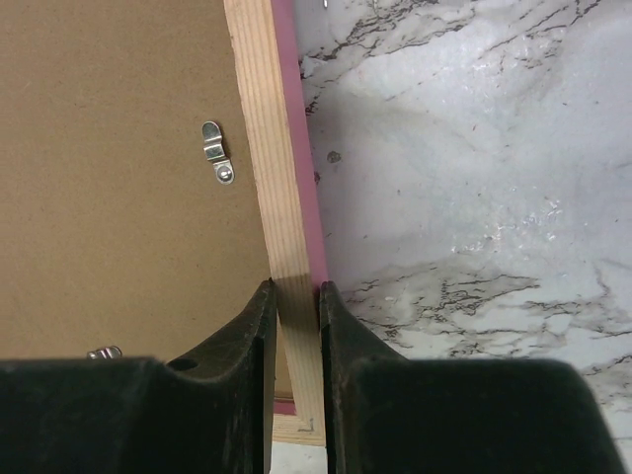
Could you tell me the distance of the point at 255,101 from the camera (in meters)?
0.127

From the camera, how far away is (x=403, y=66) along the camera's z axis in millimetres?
148

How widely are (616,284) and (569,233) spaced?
3.0 cm

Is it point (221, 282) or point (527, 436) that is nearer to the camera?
point (527, 436)

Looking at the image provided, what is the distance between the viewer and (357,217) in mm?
171

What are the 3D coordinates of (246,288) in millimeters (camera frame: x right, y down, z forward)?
(-31, 21, 163)

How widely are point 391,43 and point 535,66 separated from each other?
0.174 ft

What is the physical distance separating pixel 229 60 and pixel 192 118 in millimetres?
26

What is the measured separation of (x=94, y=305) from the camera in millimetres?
186

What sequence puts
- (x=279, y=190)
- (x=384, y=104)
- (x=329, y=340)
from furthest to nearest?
(x=384, y=104) > (x=279, y=190) > (x=329, y=340)

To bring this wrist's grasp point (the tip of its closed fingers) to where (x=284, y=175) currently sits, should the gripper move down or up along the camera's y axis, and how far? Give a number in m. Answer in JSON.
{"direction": "up", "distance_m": 0.041}

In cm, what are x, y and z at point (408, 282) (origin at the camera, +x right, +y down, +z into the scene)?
(4.0, 1.9, 17.5)

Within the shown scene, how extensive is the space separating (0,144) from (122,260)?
0.076 m

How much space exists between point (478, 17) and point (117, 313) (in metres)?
0.199

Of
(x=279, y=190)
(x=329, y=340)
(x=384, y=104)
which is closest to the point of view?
(x=329, y=340)

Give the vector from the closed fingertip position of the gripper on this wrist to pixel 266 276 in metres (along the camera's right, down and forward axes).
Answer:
(-0.016, -0.005, 0.009)

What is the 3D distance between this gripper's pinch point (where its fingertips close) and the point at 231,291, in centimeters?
3.6

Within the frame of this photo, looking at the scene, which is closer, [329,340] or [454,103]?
[329,340]

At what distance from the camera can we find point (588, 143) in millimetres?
143

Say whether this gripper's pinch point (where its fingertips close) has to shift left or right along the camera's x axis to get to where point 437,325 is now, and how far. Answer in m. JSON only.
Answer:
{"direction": "right", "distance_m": 0.061}

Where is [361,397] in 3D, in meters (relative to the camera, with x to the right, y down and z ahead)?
(0.004, 0.014, 0.034)

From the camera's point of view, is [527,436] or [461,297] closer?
[527,436]

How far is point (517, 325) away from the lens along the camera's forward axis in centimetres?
17.0

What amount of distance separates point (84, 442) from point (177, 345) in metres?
0.164

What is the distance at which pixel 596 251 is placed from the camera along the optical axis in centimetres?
15.4

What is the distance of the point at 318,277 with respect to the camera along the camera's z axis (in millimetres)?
144

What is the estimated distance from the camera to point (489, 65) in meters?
0.142
